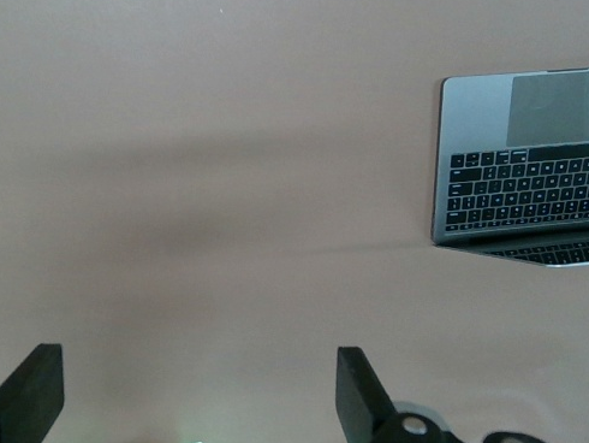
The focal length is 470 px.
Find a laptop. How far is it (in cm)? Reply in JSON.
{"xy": [524, 141], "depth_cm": 56.1}
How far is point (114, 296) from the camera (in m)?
0.568
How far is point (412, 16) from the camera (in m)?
0.510
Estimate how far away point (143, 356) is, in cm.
59.6
